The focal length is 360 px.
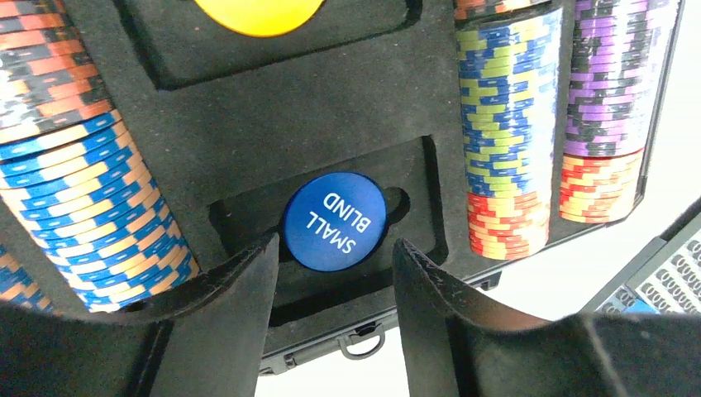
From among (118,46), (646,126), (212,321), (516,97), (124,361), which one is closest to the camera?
(124,361)

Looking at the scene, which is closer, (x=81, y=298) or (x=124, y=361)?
(x=124, y=361)

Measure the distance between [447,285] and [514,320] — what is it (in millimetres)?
26

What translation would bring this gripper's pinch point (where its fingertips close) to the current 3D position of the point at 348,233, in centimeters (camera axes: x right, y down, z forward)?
(0.6, -0.2, 1.6)

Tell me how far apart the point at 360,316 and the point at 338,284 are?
18 mm

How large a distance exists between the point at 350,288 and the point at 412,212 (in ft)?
0.154

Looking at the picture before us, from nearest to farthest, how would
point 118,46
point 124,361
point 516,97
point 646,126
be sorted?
point 124,361 < point 118,46 < point 516,97 < point 646,126

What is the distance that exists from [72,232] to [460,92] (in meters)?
0.138

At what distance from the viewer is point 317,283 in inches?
6.72

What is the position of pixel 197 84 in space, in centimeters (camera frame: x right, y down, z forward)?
(-4.8, -3.6, 11.2)

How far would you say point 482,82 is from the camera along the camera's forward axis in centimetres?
12.8

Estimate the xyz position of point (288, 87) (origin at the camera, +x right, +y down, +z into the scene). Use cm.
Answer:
(-2.0, -3.8, 11.9)

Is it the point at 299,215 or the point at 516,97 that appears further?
the point at 299,215

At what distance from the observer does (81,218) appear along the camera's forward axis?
0.102 meters

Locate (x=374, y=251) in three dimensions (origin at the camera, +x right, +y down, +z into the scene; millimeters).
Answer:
(12, 25, 172)

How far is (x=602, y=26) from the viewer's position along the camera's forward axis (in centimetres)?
13.3

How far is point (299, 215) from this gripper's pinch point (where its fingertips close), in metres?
0.019

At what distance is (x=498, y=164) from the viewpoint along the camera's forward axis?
0.461 ft

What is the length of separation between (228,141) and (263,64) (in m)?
0.030

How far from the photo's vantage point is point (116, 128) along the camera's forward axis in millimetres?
107

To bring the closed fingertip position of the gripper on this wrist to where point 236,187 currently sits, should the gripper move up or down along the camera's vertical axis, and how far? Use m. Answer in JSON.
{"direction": "up", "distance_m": 0.022}

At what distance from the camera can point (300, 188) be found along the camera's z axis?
149 mm

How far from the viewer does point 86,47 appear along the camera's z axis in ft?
0.328

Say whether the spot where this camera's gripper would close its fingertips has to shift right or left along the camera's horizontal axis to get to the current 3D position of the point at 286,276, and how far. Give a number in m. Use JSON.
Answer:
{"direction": "left", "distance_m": 0.023}

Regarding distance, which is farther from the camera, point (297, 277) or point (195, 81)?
point (297, 277)

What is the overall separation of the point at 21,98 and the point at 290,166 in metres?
0.075

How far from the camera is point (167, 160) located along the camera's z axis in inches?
4.66
